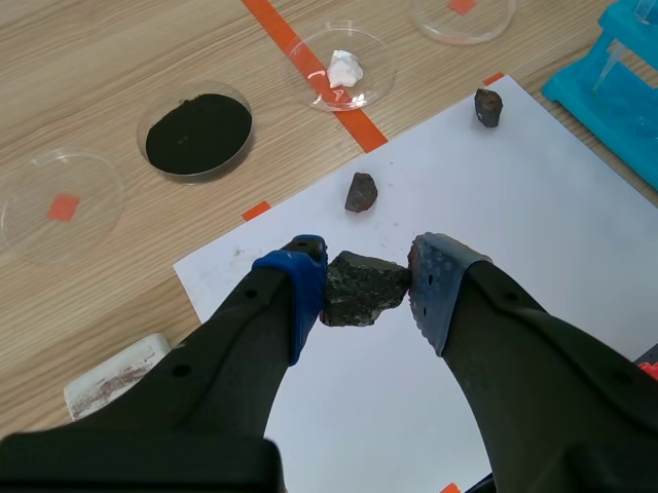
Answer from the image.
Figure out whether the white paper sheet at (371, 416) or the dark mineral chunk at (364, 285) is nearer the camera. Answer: The dark mineral chunk.
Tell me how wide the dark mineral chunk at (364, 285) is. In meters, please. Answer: 0.025 m
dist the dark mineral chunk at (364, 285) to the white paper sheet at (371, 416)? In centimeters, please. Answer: Just about 12.9 cm.
